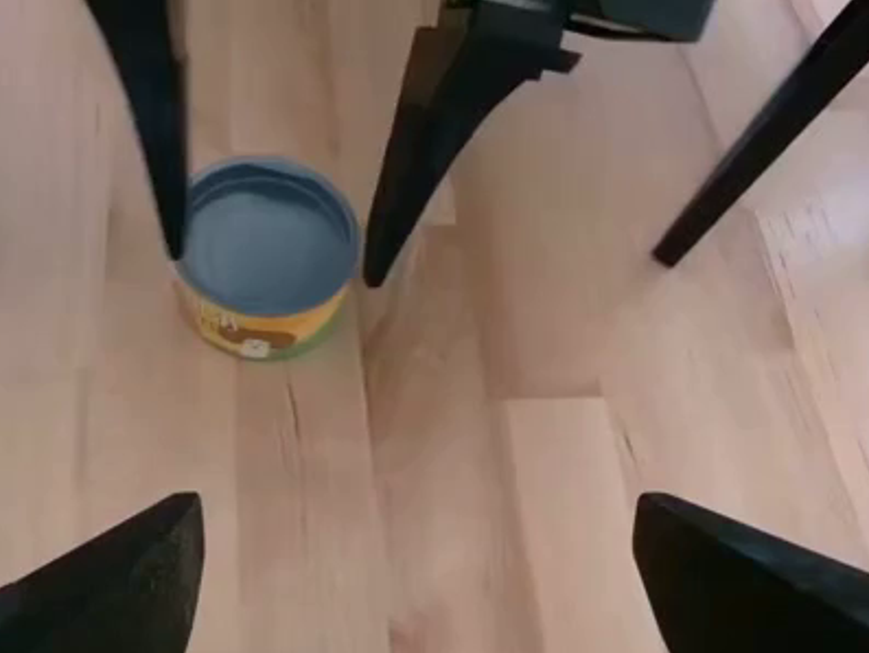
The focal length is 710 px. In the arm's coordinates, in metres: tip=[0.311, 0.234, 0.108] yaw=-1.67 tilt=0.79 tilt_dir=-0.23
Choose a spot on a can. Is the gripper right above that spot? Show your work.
Can: at (268, 261)
Spot straight below the gripper: (341, 622)
Offset right in the image ~ -0.029 m
Offset up in the image ~ 0.110 m
Image right, in the arm's axes = (cos(yaw), sin(yaw)) = (cos(-1.67), sin(-1.67)) = (-0.099, -0.995)
Image up, in the arm's axes = (-sin(yaw), cos(yaw)) = (0.995, -0.099)
Move = offset right * image right + offset up * image up = -0.029 * (-0.099, -0.995) + 0.110 * (0.995, -0.099) = (0.112, 0.018) m
New position = tip + move = (0.311, 0.234) + (0.112, 0.018) = (0.423, 0.252) m
Distance to move = sqrt(0.112**2 + 0.018**2) = 0.113 m
Lined up (within 0.02 m)? 0.113 >= 0.02, so no
